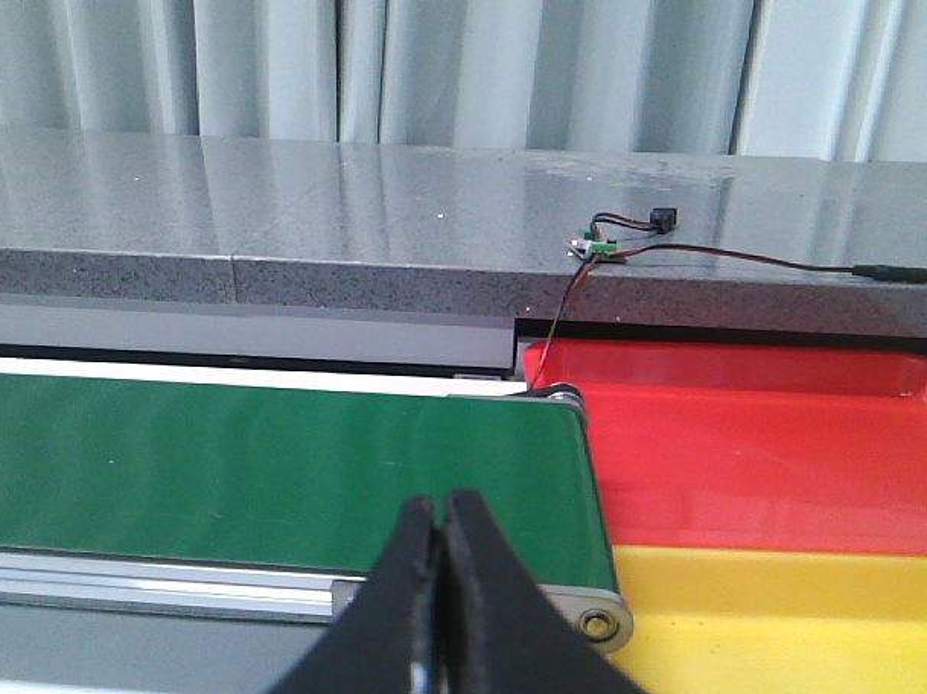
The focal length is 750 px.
**Question:** in gripper frame, up/down to the yellow tray at (752, 638)?
A: up: 181 millimetres
B: down: 181 millimetres
**Answer:** B

**Question:** 420 millimetres forward along the gripper axis — would that still leave it short of the yellow tray at (752, 638)?
A: No
B: Yes
**Answer:** A

**Question:** How much reach is still needed along the approach axis to get level with the red tray at (725, 445)?
A: 612 millimetres
B: 364 millimetres
**Answer:** B

**Question:** Relative to my fingertips, how far to the side is the yellow tray at (752, 638)?
A: right: 144 millimetres
B: left: 144 millimetres
**Answer:** A

